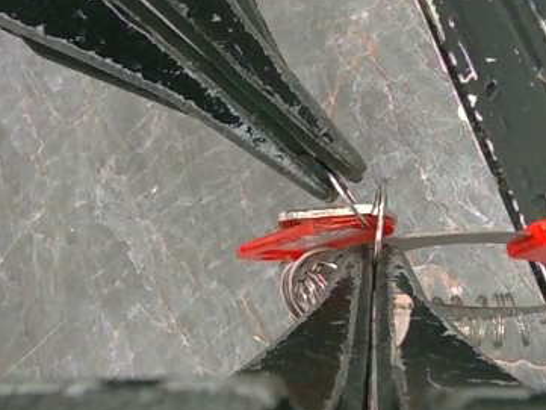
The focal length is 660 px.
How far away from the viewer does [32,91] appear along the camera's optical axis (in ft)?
1.937

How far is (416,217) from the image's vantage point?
383 mm

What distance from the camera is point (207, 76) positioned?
108 mm

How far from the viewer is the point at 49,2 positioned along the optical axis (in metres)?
0.096

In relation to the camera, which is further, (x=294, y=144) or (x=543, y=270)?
(x=543, y=270)

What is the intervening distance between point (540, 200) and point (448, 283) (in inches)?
2.76

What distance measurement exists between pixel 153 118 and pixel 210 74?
1.357ft

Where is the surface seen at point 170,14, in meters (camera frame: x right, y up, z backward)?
(-0.015, 0.029, -0.102)

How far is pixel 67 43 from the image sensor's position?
99mm

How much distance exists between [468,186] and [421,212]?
0.032 meters

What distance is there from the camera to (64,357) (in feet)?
1.578

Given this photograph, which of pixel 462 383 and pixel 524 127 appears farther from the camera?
pixel 524 127

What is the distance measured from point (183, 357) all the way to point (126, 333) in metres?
0.051

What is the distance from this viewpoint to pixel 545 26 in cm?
37.5

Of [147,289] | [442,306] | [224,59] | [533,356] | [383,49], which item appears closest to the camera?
[224,59]

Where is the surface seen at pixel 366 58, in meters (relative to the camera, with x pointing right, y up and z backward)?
(0.064, 0.099, -0.435)

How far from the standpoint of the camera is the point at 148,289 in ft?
1.520

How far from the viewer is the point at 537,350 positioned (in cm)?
32.7

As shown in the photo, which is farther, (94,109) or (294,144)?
(94,109)

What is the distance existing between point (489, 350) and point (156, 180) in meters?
0.267

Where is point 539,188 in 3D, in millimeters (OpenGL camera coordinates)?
(150, 9, -350)

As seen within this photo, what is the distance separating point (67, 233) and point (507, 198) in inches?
12.79

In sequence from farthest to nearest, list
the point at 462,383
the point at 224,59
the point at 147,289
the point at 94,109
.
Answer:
the point at 94,109 > the point at 147,289 > the point at 224,59 > the point at 462,383
